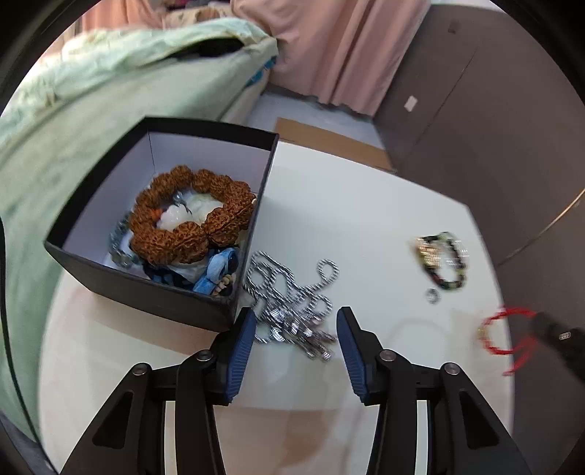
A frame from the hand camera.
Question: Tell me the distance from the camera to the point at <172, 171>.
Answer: roughly 12.9 cm

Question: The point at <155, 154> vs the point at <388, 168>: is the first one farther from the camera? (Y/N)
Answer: N

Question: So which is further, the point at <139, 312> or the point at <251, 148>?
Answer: the point at <251, 148>

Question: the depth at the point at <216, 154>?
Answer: roughly 13.7 cm

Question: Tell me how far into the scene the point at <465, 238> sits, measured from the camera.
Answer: roughly 23.0 cm

